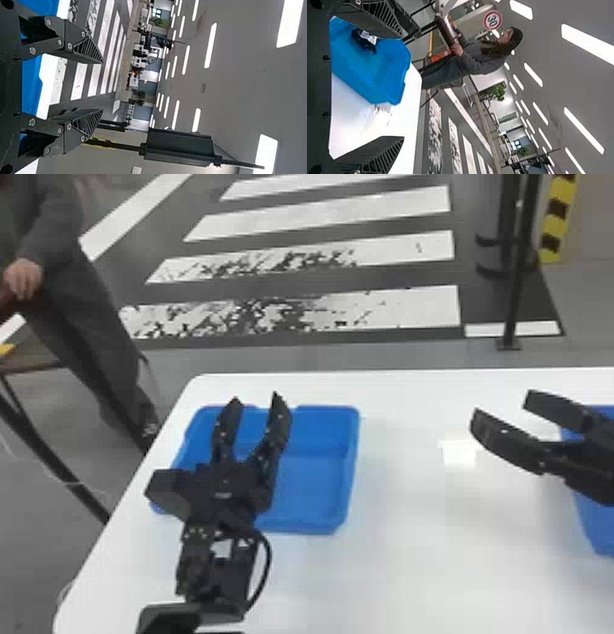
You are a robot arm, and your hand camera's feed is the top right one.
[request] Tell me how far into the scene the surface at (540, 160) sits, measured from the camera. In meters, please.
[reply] The camera is 6.245 m from the surface at (540, 160).
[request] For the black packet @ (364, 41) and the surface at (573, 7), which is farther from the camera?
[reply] The surface at (573, 7) is deeper.
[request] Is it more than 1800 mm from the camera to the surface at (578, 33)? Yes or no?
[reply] Yes.
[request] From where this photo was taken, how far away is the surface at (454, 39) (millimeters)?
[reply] It's about 1371 mm away.
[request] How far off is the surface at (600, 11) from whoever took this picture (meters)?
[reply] Roughly 2.019 m.
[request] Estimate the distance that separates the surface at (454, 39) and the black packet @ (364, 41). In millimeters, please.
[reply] I'd say 952 mm.
